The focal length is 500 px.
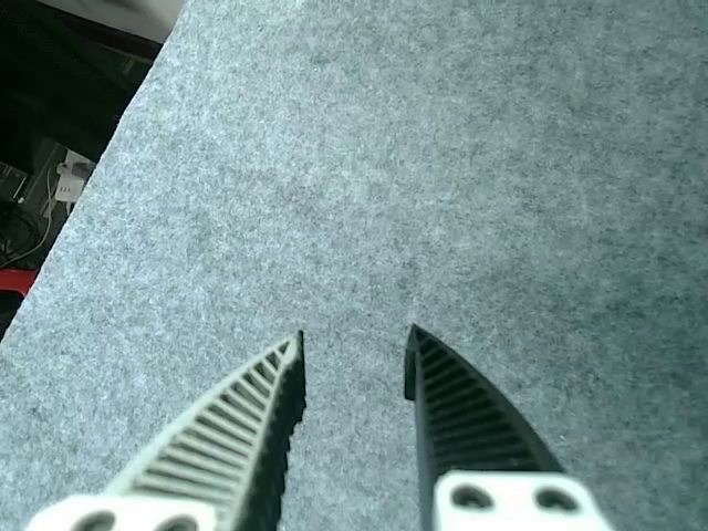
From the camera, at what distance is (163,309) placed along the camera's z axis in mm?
284

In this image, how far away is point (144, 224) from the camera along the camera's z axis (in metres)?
0.287

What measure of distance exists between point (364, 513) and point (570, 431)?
0.340 feet

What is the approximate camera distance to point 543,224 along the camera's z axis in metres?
0.243

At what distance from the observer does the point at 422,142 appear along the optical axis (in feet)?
0.864

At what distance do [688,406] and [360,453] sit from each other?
14.8 centimetres

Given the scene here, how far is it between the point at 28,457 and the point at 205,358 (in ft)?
0.419

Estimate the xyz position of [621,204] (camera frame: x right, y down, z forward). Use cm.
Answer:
(12.6, -3.1, 23.6)

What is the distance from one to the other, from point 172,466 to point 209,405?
0.016 metres

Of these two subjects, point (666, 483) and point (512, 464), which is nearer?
point (512, 464)

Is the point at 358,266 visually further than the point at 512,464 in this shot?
Yes

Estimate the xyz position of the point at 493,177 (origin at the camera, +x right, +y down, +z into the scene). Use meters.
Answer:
(0.071, -0.046, 0.252)

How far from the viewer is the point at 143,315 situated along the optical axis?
286 mm

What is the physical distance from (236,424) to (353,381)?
16.1 centimetres

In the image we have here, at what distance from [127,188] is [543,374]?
0.248m

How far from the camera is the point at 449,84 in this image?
26.5cm

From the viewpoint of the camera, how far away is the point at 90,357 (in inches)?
11.47

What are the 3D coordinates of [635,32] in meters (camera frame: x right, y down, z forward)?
(0.140, -0.117, 0.247)

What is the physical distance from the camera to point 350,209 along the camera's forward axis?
0.262 metres

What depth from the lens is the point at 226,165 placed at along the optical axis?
0.286 m
